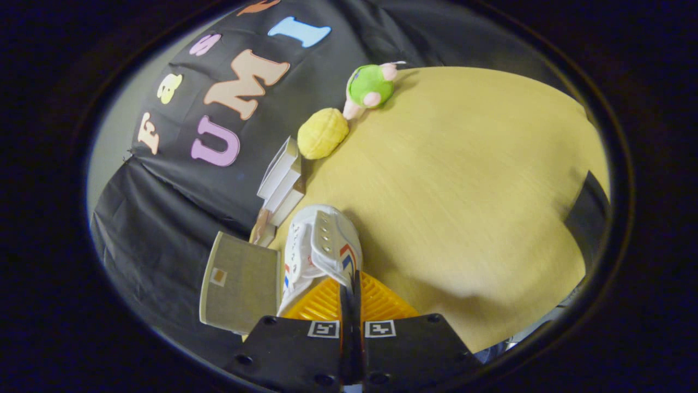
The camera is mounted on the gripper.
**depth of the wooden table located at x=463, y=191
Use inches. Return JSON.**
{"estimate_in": 6.1}

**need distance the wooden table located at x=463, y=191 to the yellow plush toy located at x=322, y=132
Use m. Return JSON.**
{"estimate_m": 0.387}

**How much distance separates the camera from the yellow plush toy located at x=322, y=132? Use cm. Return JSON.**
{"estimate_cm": 42.7}

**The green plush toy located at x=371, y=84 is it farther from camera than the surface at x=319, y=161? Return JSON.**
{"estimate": false}

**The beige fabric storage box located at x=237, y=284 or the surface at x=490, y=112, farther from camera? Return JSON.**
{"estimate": "beige fabric storage box located at x=237, y=284"}

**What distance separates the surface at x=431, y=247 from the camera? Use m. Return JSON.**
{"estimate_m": 0.156}

